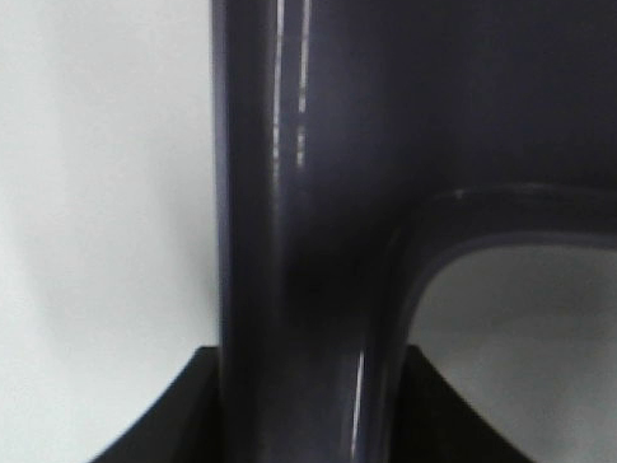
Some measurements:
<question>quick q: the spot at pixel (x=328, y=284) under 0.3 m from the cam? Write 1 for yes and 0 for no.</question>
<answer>1</answer>
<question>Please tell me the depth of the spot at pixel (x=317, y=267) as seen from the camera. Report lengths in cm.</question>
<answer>13.4</answer>
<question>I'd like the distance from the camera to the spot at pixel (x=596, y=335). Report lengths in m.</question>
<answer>0.136</answer>
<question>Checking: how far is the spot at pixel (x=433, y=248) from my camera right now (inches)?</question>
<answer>5.4</answer>
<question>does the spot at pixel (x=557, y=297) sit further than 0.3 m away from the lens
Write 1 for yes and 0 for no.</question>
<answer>0</answer>
